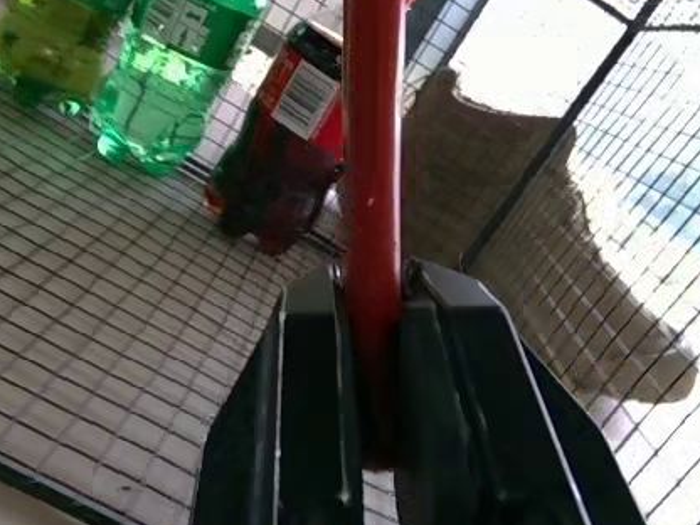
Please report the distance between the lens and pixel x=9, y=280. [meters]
0.203 meters.

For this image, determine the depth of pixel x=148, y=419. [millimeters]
190 millimeters.

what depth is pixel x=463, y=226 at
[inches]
15.3 inches.

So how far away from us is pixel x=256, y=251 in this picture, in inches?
13.2 inches.

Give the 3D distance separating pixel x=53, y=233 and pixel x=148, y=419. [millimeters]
90 millimeters.

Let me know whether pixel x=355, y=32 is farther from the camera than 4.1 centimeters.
Yep.

